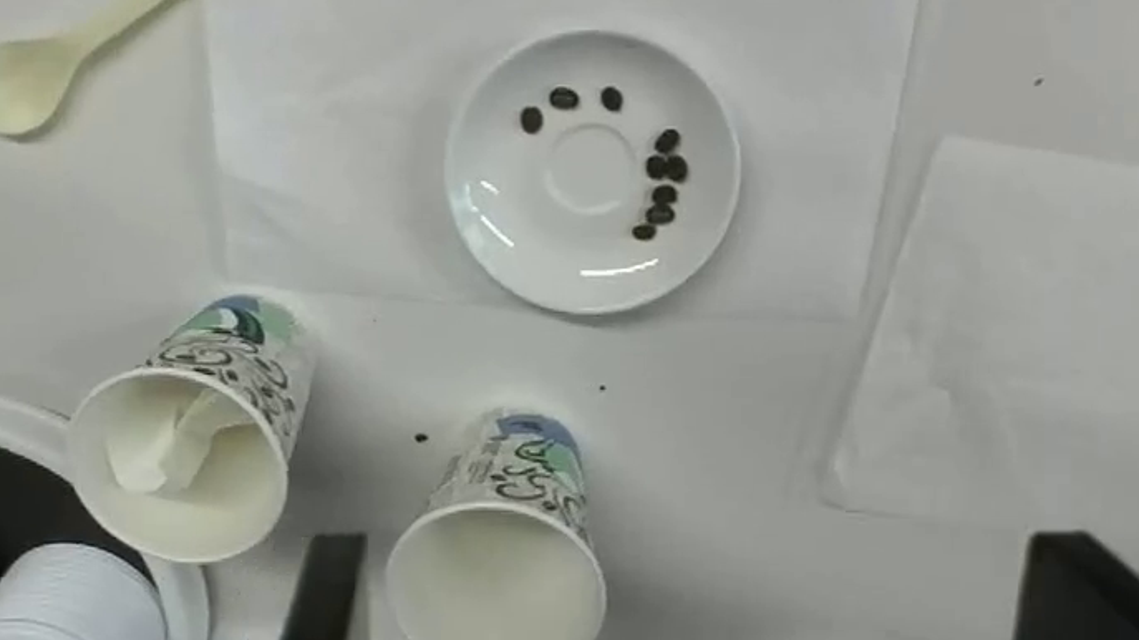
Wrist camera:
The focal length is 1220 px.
Query: After rotating the photo 90 degrees clockwise, is the white inner cup at 199,523 lower or higher than the outer cup at 494,569?
[a] lower
[b] higher
Result: b
Query: A person stands opposite the camera, facing it. Is 'reach left from the outer cup at 494,569' the right advice for getting the white inner cup at 199,523?
[a] yes
[b] no
Result: b
